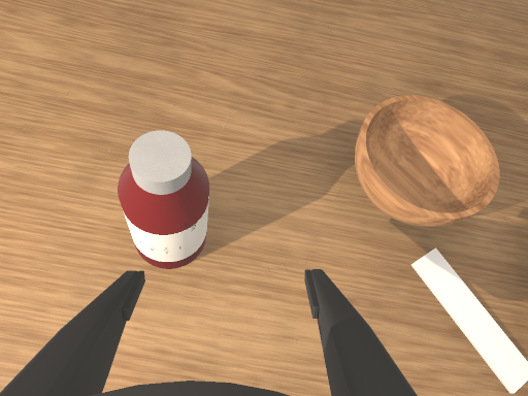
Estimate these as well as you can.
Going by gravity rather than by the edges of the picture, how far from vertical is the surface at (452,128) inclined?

Approximately 11 degrees.

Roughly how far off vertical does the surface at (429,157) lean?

Approximately 38 degrees.

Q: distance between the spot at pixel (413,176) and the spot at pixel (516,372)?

Approximately 15.8 cm.

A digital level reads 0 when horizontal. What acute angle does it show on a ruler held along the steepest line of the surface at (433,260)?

Approximately 0 degrees.

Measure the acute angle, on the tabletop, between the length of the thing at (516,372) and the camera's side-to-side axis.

Approximately 57 degrees.

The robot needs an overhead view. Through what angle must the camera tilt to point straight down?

Approximately 28 degrees.

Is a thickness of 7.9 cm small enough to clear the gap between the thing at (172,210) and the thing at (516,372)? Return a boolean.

True

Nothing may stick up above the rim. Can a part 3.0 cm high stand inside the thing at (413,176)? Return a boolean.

True

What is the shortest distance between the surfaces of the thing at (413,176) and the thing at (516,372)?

Approximately 2.1 cm.

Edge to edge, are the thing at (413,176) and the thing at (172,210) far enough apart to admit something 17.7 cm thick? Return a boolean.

False

